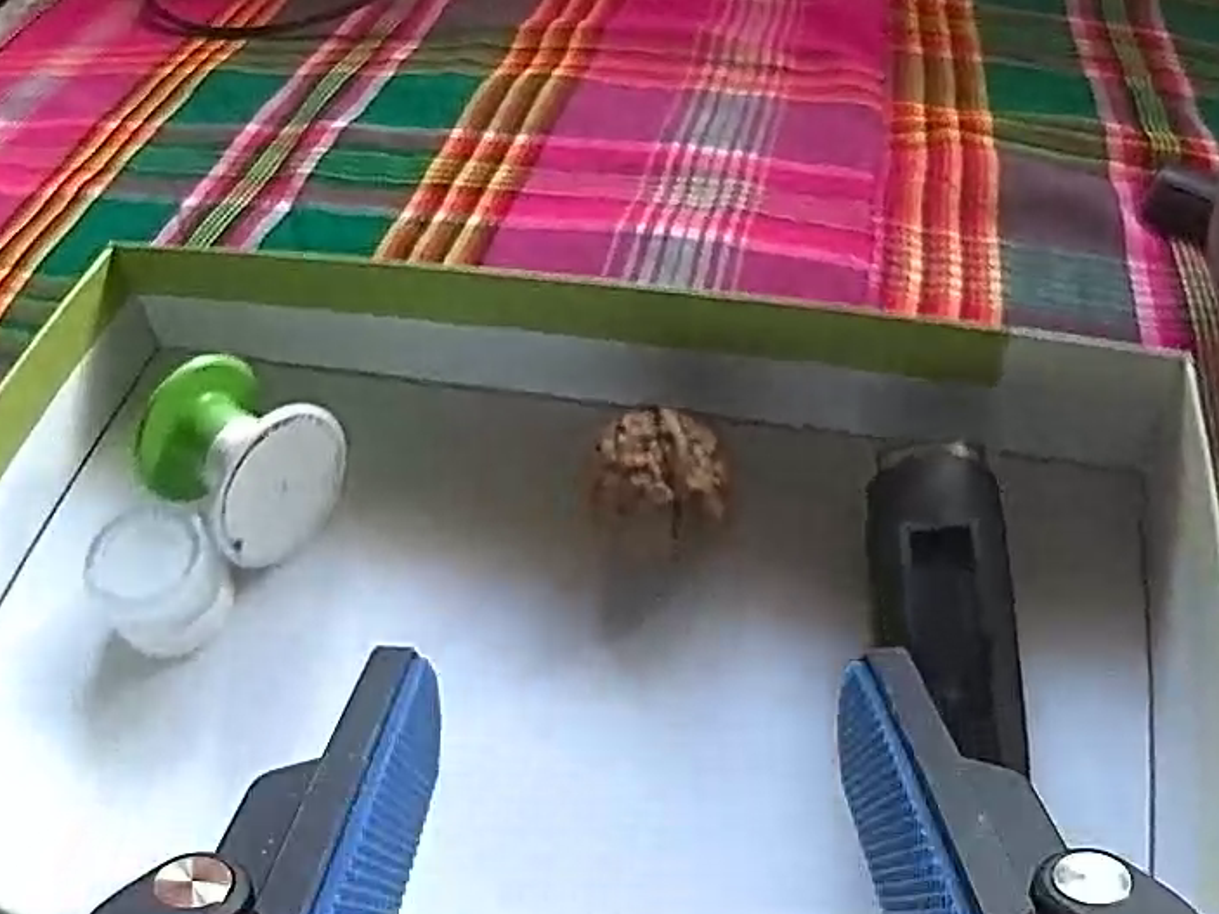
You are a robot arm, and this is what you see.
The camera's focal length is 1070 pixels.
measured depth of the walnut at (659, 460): 19 cm.
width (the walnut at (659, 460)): 3 cm.
